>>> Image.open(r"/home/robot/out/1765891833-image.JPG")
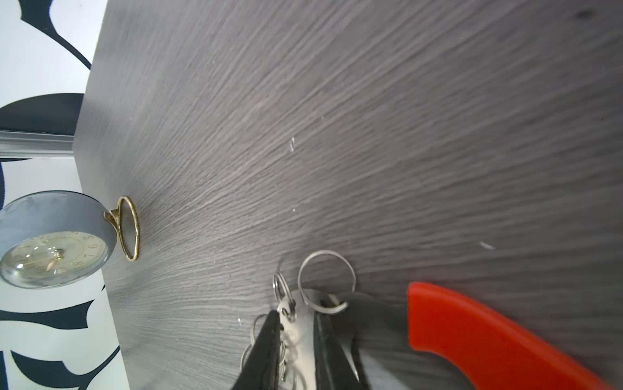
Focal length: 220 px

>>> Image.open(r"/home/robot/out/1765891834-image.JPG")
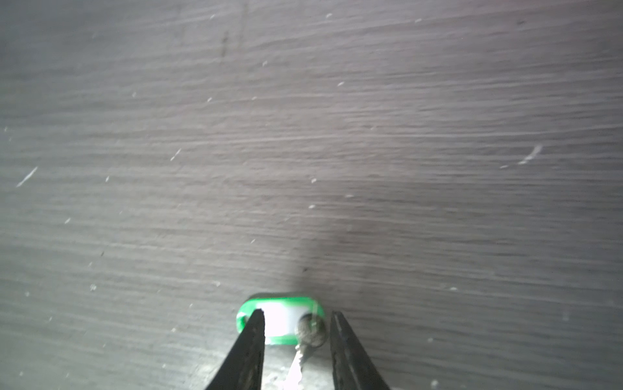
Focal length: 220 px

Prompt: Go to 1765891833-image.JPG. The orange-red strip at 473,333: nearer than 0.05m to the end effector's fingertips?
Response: No

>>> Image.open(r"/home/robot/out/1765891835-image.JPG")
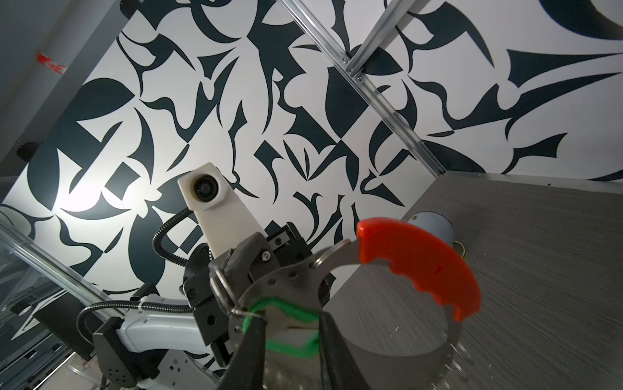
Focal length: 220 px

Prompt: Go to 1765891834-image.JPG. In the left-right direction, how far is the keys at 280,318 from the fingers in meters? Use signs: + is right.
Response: -0.008

